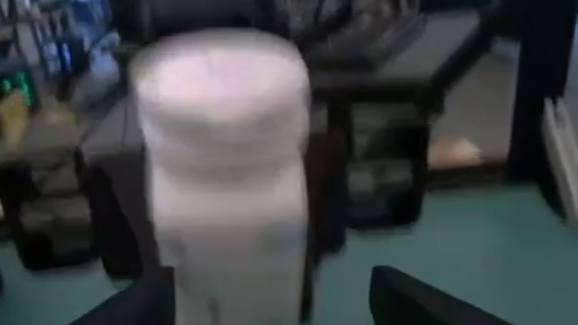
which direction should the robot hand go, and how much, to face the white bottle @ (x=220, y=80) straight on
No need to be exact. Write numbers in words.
Thirteen millimetres left; forty-six millimetres up
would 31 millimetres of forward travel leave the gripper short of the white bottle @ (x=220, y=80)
No
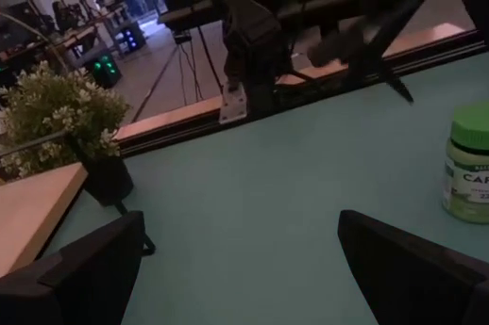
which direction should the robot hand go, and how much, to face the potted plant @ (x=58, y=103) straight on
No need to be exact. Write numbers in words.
Two hundred eight millimetres left; seven millimetres up
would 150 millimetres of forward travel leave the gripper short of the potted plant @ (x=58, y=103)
Yes
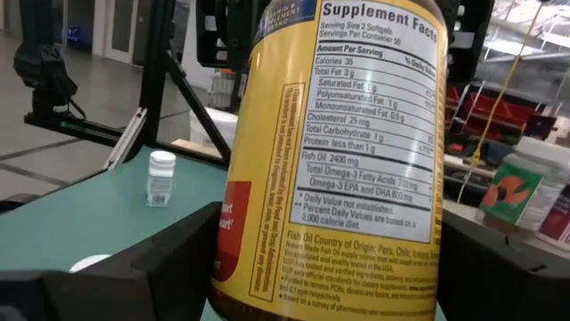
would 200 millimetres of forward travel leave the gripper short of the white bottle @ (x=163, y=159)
Yes
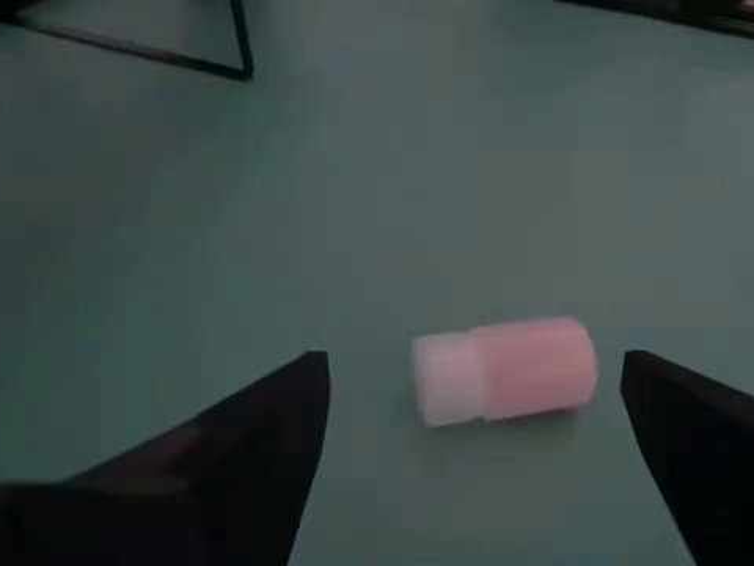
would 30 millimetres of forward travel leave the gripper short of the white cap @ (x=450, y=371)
Yes
